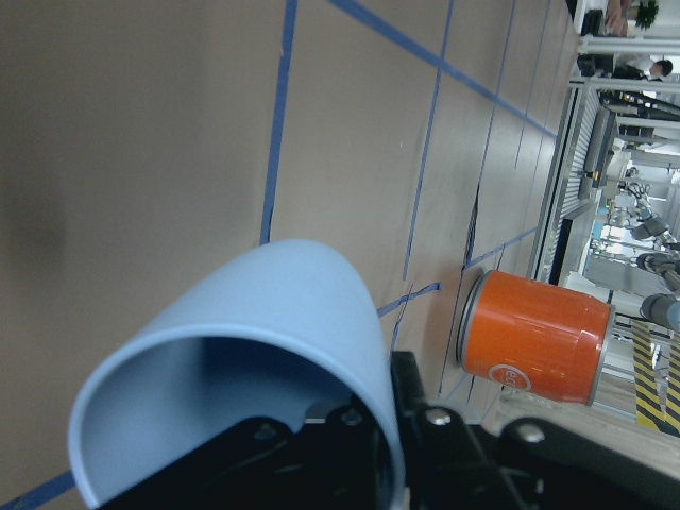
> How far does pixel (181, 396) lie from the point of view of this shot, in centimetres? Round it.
17
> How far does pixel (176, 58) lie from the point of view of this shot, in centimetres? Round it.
21
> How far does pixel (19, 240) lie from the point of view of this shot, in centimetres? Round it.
18
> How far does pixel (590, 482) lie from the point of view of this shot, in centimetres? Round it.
9
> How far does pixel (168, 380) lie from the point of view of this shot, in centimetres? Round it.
17
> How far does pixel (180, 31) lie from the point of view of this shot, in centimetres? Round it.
21
